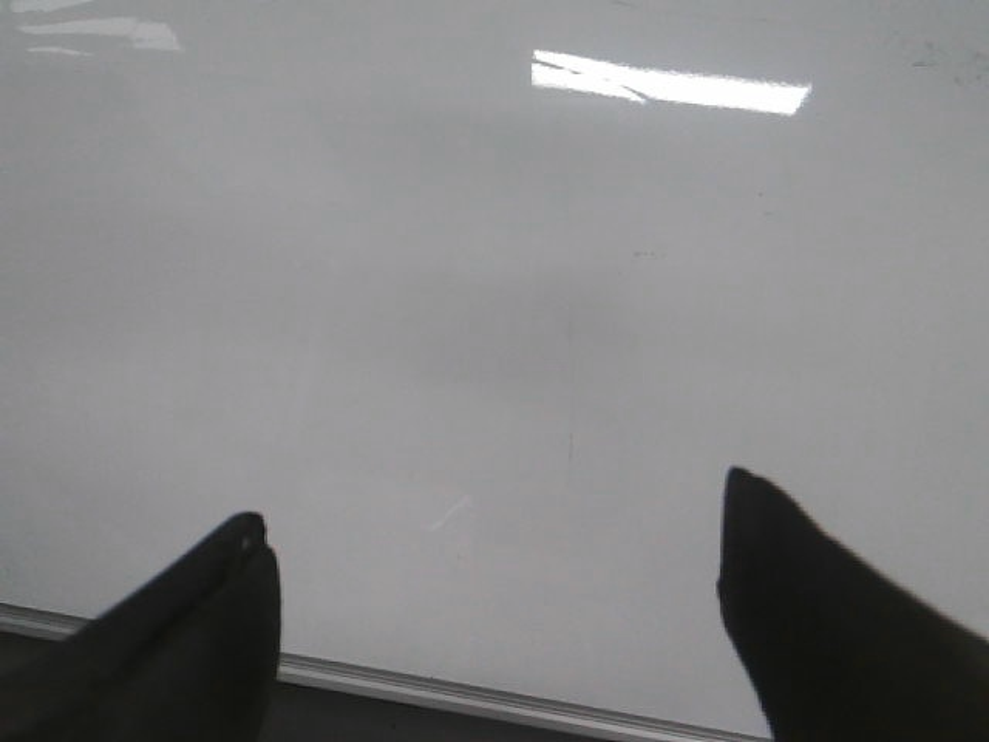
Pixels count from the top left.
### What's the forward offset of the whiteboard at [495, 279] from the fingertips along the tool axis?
The whiteboard at [495, 279] is 0.235m ahead.

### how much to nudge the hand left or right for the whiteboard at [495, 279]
Roughly 0.002m left.

